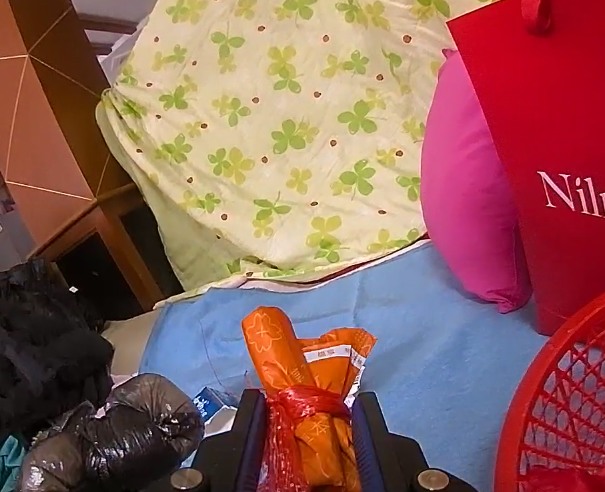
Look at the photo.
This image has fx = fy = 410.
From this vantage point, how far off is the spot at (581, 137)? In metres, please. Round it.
Roughly 0.23 metres.

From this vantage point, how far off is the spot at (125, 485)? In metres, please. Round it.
Roughly 0.16 metres.

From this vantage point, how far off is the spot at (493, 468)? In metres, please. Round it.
Roughly 0.27 metres.

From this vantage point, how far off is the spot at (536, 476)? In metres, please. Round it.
Roughly 0.15 metres.

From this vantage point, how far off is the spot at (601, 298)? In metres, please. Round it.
Roughly 0.19 metres.

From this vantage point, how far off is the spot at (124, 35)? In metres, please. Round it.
Roughly 3.78 metres.

